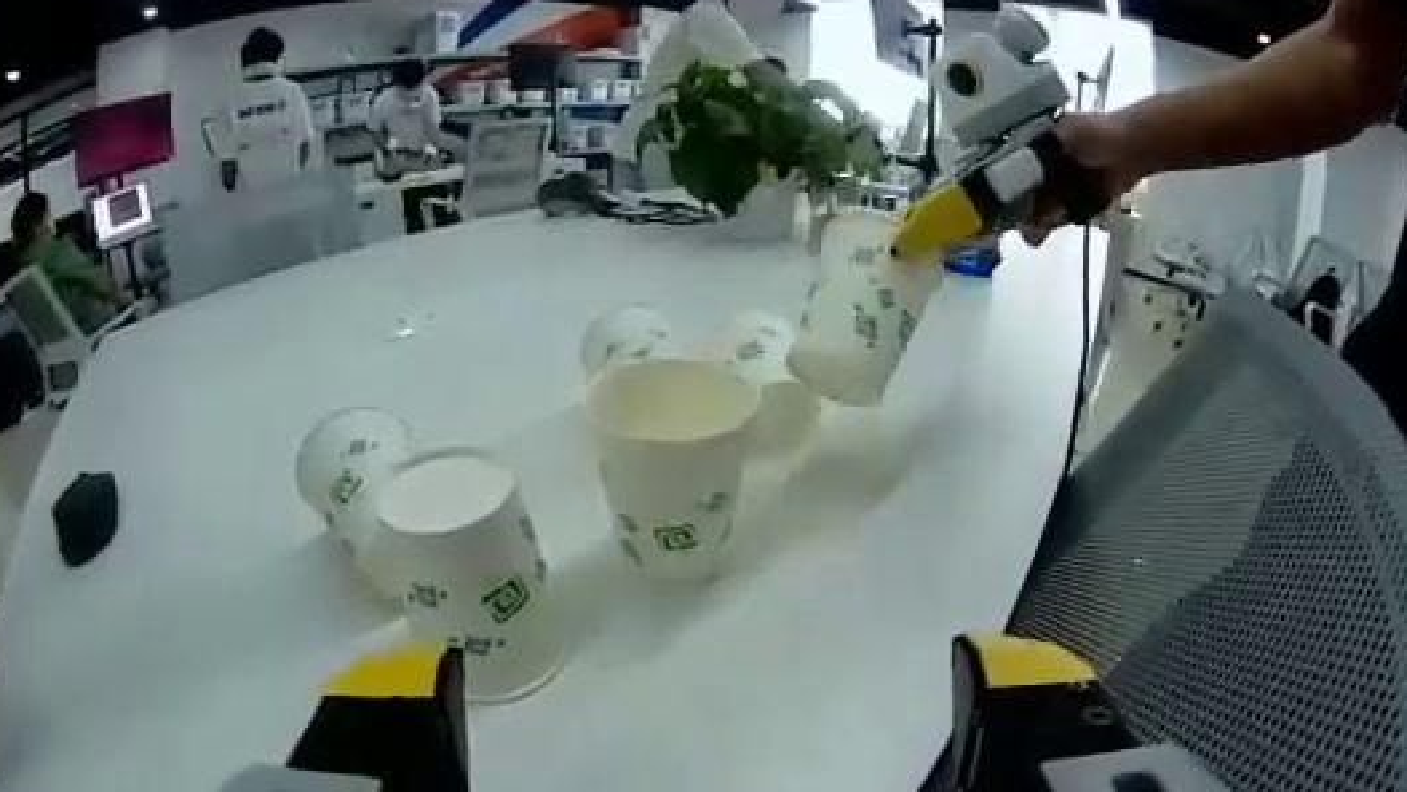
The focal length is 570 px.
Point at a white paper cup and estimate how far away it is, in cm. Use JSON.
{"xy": [868, 298], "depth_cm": 27.4}
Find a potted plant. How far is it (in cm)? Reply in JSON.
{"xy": [750, 137], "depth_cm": 80.3}
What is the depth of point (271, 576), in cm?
22.6
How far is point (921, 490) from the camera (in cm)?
31.8
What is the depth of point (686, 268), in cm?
76.0
